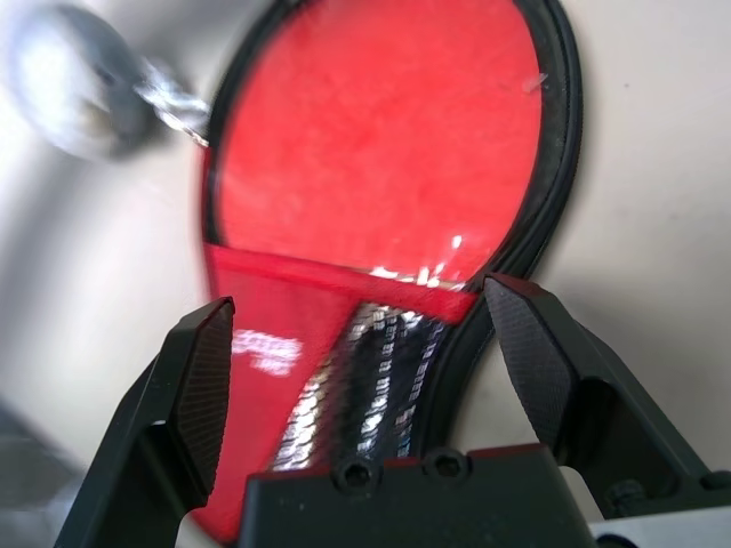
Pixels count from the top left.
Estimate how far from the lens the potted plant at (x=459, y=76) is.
Potted plant not found.
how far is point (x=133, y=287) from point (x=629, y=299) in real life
0.263 metres.
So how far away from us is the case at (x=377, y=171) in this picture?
0.214 metres.
